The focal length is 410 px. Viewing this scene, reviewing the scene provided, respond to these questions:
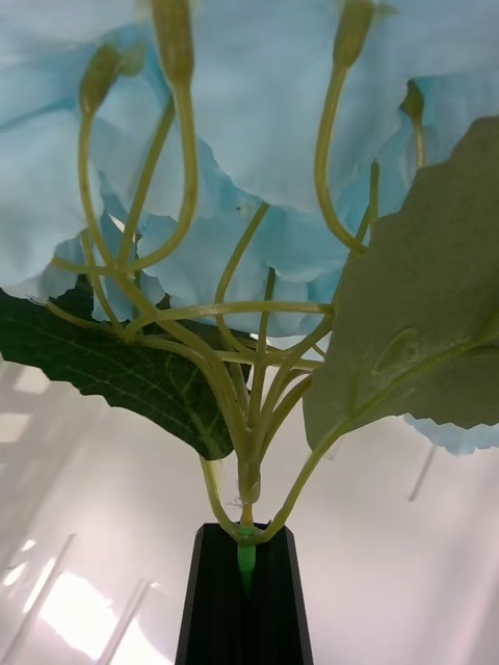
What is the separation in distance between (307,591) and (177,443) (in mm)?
105

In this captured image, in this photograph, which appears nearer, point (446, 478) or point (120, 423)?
point (446, 478)

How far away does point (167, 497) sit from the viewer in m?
0.230

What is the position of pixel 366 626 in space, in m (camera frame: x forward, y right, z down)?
(0.208, 0.061, 0.151)

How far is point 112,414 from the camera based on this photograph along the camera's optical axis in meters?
0.242

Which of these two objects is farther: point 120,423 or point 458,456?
point 120,423

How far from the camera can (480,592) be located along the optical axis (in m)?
0.205

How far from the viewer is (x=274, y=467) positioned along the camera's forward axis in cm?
22.8

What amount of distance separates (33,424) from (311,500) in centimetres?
15.1

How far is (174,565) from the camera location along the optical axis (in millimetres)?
222

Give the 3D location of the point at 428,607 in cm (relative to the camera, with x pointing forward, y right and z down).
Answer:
(20.7, 9.3, 14.1)

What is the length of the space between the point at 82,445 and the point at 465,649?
22.8cm

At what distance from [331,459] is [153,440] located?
10.2 centimetres

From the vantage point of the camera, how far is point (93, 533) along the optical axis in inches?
9.01

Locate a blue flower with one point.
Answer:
(251, 156)

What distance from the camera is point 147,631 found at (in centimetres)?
21.6

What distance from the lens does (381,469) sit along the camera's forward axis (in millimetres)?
223
